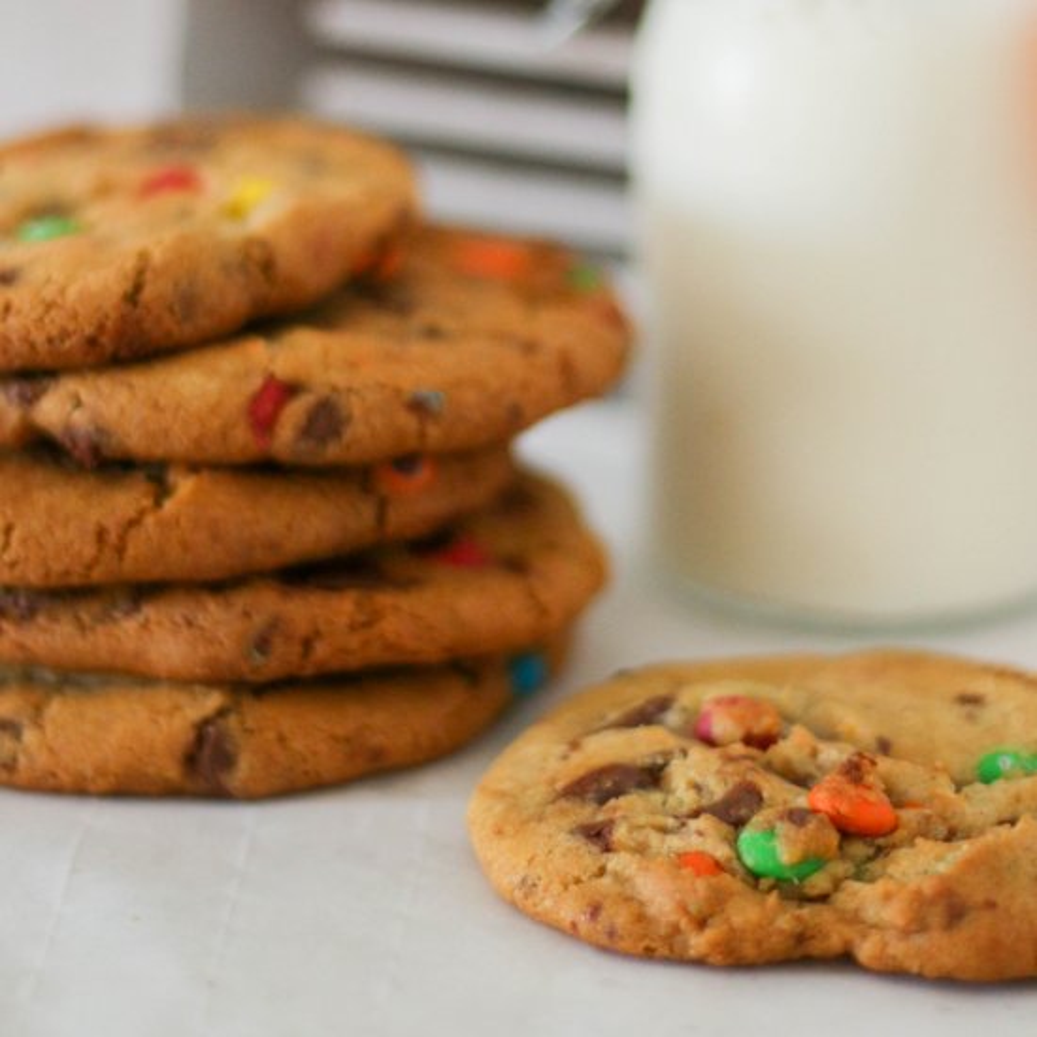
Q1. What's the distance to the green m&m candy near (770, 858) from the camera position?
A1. Depth: 388 mm.

